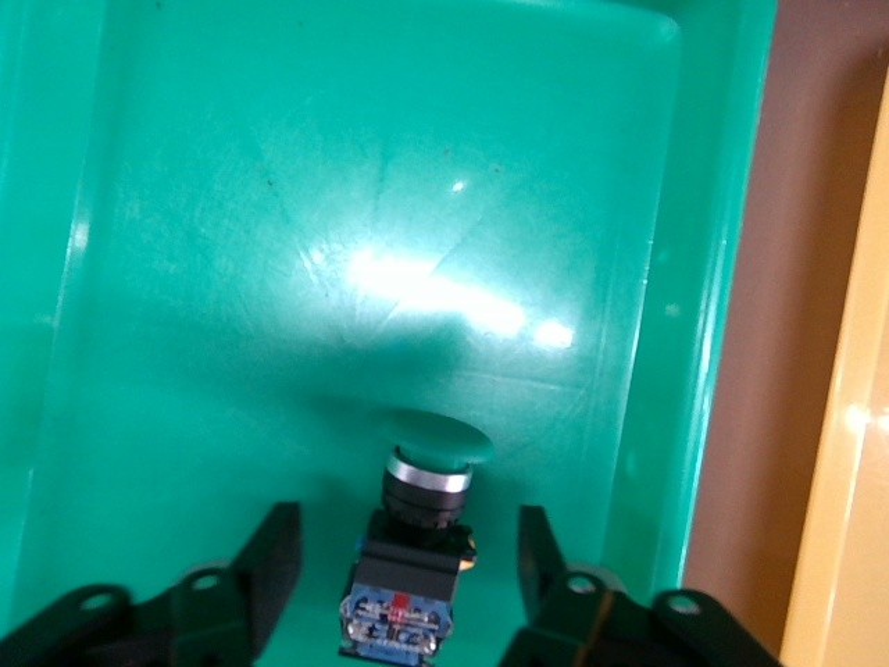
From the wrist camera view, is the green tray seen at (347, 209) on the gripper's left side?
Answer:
Yes
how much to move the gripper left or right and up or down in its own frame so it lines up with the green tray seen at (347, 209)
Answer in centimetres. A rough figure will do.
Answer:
3 centimetres left, 10 centimetres up
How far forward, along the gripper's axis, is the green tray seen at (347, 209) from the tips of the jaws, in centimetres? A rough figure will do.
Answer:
About 5 centimetres
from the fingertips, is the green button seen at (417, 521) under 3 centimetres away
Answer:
Yes
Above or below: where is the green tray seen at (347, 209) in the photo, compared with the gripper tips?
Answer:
Above
